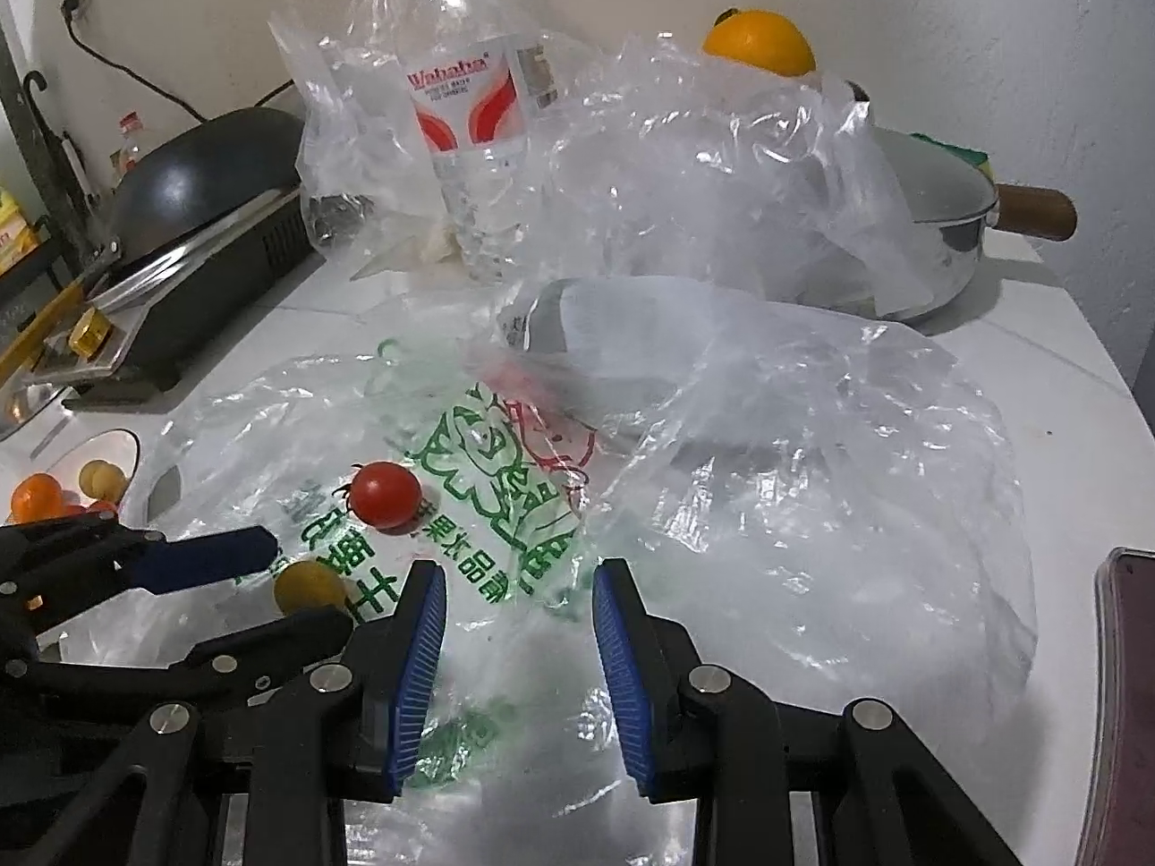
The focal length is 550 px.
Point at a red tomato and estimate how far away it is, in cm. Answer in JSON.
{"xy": [384, 492], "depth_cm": 20.4}
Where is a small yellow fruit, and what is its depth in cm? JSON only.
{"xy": [761, 39], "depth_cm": 30.5}
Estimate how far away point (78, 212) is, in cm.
84.0
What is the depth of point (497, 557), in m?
0.190
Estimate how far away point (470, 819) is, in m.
0.118
